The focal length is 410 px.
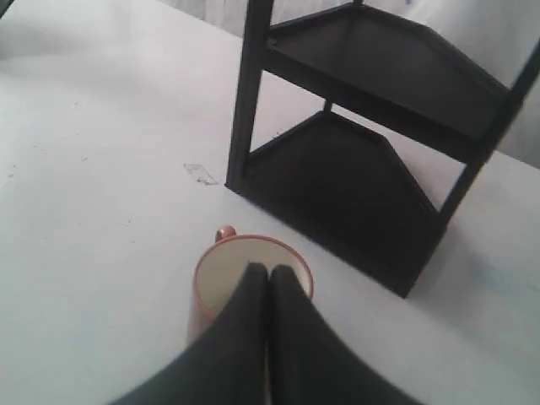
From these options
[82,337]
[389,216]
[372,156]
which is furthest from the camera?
[372,156]

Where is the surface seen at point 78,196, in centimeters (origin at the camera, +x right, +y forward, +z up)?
(-20.1, 44.2, -1.2)

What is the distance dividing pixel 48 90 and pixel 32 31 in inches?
8.91

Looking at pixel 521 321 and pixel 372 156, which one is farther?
pixel 372 156

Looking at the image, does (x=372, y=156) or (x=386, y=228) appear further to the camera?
(x=372, y=156)

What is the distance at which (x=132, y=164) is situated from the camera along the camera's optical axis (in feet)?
1.619

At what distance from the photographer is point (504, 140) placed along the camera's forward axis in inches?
29.30

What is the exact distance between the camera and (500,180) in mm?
568

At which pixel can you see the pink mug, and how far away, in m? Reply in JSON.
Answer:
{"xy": [220, 283], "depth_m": 0.313}

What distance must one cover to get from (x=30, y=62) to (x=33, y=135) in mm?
209

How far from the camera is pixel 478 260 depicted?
0.444 meters

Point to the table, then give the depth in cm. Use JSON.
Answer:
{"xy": [102, 211], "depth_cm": 42.9}

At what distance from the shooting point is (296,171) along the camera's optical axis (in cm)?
50.2

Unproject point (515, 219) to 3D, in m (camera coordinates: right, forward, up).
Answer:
(0.296, 0.506, -0.042)

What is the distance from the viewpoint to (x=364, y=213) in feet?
1.515

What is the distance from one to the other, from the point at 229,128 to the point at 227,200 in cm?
15.2

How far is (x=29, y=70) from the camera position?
634mm

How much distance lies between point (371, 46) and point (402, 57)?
0.034 m

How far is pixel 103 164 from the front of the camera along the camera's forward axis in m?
0.488
